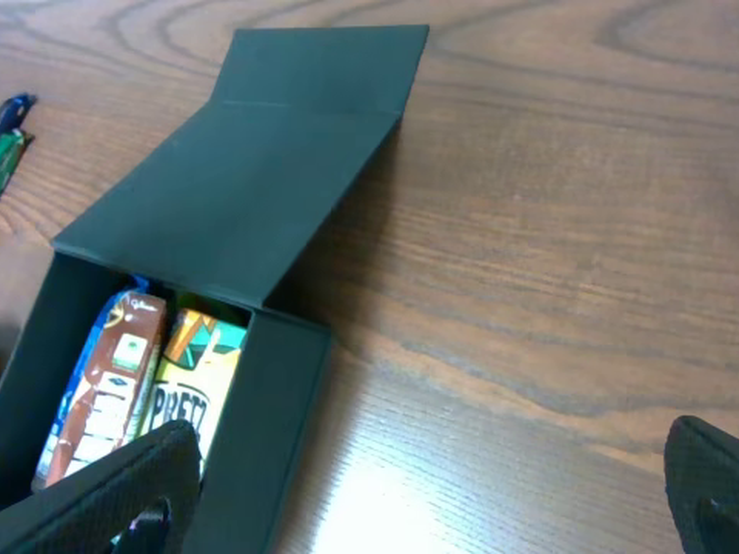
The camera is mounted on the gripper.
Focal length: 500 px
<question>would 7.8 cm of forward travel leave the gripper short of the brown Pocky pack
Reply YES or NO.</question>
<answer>YES</answer>
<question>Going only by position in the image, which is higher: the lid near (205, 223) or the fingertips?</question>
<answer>the lid near (205, 223)</answer>
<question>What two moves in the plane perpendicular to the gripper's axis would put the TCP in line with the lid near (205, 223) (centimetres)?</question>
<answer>14.8 cm left, 3.6 cm down</answer>
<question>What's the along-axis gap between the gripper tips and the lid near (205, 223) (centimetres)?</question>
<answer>24.2 cm</answer>
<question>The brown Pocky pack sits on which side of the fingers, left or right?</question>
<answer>left</answer>
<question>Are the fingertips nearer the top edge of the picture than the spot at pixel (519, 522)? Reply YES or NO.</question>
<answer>YES</answer>
